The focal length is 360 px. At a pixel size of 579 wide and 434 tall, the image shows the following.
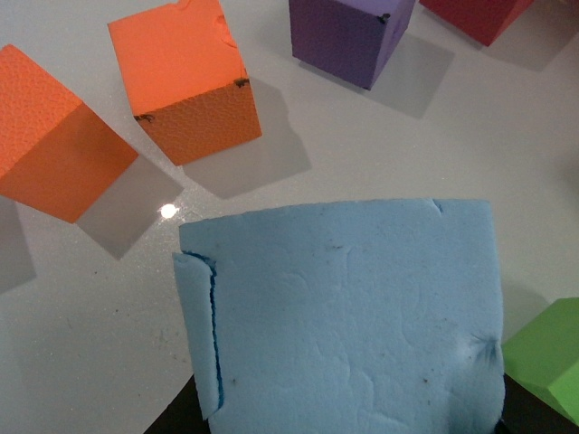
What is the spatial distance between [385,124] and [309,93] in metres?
0.053

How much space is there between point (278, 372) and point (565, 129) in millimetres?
253

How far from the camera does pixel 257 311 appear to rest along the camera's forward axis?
62mm

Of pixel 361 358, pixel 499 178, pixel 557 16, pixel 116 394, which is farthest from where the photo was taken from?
pixel 557 16

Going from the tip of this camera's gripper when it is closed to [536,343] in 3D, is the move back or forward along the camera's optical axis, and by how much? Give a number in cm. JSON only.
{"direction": "forward", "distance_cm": 6.3}

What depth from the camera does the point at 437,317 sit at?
0.062 meters

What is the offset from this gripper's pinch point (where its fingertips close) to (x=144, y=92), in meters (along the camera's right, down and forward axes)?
(-0.077, -0.082, 0.067)

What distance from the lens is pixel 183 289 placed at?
0.064 metres

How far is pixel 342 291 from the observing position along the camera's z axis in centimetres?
6.1

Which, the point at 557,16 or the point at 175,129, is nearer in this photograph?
the point at 175,129

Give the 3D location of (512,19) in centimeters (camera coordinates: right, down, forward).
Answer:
(14.4, -13.1, 23.1)

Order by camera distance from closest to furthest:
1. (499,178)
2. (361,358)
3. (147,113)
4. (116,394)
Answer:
(361,358) → (147,113) → (116,394) → (499,178)

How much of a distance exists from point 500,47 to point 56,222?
31.0 cm

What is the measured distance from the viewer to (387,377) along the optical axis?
60 millimetres

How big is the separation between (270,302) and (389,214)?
26 mm

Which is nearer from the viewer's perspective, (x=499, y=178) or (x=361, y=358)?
(x=361, y=358)

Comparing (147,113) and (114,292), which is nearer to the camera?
(147,113)

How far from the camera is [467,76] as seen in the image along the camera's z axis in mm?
236

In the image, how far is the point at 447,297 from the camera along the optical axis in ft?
0.204

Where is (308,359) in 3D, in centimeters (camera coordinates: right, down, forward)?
(0.3, 2.3, 6.0)

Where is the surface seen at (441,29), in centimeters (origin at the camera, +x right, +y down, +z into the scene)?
(10.5, -13.3, 24.7)

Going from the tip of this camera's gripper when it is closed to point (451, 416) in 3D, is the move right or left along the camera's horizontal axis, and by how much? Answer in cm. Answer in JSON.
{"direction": "right", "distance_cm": 1.9}

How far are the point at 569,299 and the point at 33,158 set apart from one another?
0.270m

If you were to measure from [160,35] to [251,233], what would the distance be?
0.520ft

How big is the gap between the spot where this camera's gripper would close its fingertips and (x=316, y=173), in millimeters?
131

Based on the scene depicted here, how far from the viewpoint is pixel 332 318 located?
0.061 metres

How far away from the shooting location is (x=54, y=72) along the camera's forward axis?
0.809 ft
